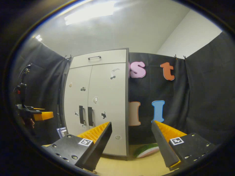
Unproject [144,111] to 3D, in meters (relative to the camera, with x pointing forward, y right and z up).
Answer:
(0.762, 0.283, -0.281)

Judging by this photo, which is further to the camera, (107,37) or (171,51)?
(107,37)

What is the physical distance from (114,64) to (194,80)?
3.125 ft

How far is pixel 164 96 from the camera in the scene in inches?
29.63

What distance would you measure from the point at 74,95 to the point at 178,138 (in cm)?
62.6

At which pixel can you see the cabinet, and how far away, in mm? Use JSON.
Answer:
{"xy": [96, 102], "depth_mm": 493}

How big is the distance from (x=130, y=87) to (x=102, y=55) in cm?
45.5

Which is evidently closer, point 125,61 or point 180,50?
point 125,61

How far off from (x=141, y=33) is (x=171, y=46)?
2.569 feet

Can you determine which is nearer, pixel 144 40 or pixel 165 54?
pixel 165 54

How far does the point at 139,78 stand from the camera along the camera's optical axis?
82.1cm

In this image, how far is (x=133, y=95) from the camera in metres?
0.800

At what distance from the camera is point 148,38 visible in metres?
1.478

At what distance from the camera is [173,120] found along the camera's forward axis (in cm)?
67.1

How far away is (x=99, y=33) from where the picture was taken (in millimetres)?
1475

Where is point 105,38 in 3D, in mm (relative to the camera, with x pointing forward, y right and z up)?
(1628, -378, 1444)

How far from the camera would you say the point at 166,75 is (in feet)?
2.576

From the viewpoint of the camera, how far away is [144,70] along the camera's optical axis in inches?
32.42
